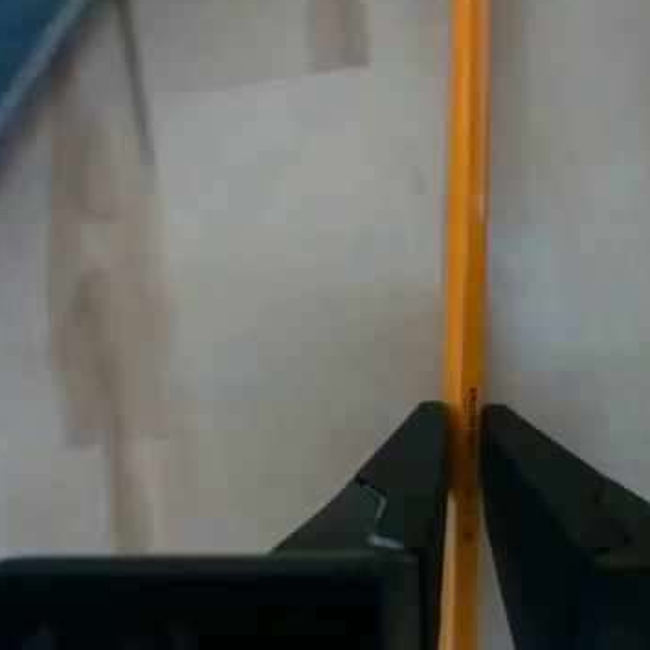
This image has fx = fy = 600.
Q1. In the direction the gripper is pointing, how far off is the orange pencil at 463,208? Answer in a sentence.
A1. For the fingertips to be even with the orange pencil at 463,208, the arm must advance 0.5in.

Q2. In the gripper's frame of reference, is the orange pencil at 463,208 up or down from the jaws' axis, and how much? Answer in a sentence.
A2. For the arm to point straight at the orange pencil at 463,208, its up/down shift in gripper coordinates is 1.5in up.

